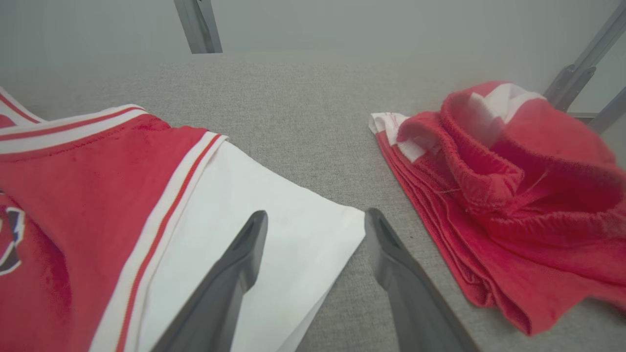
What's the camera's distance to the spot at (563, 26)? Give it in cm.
Roughly 56.3 centimetres.
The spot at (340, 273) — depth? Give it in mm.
Looks like 129 millimetres.
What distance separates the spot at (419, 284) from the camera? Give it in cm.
About 7.0 centimetres.
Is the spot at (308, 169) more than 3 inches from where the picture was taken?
yes
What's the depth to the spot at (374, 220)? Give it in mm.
Maybe 96 millimetres.
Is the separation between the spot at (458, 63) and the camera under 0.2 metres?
no
